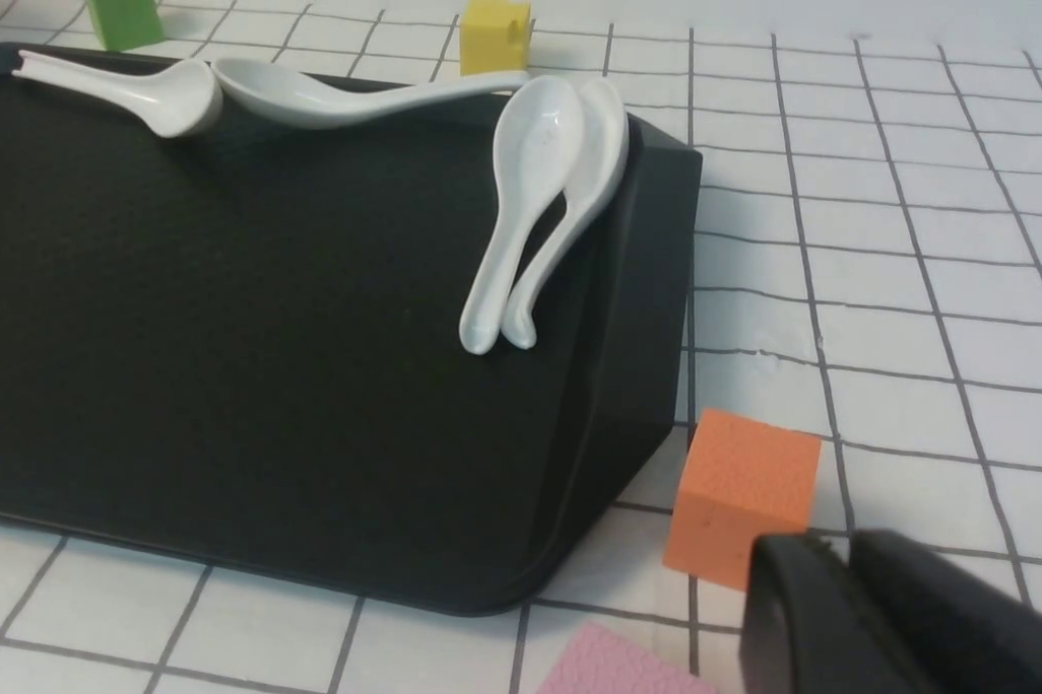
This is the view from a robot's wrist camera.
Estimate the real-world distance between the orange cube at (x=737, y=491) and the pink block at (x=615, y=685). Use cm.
around 7.3 cm

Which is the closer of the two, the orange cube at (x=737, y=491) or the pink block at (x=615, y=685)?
the pink block

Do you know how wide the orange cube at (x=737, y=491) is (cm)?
around 3.6 cm

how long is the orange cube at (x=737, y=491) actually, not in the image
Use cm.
around 5.0 cm

